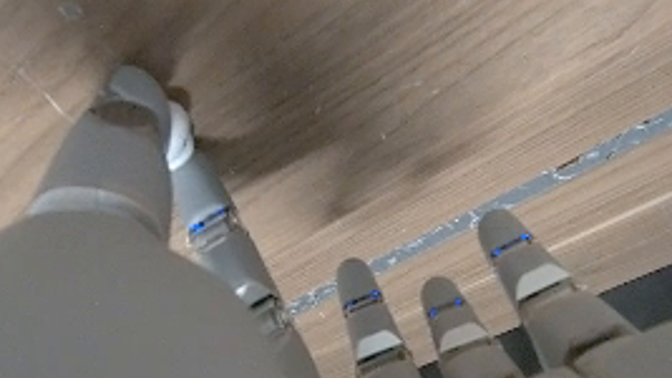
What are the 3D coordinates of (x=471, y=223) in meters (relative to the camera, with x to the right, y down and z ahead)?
(0.065, 0.017, 0.275)

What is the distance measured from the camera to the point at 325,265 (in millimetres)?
266

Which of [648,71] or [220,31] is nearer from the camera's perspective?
[220,31]

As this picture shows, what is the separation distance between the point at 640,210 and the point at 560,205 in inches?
2.89

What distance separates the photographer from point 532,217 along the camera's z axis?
293 millimetres

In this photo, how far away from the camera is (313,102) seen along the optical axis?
167mm

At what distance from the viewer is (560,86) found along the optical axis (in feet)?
0.66

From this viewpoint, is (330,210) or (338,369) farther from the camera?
(338,369)

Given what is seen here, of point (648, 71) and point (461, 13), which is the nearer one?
point (461, 13)

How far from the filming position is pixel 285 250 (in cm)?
23.9

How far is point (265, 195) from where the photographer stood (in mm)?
200

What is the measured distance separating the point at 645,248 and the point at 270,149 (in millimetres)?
319

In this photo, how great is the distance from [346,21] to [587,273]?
331 mm

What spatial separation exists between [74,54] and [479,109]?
0.13 meters

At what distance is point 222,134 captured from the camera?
6.57 inches

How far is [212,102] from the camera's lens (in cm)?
15.4

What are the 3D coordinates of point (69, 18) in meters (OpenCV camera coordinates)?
(-0.057, -0.032, 0.122)
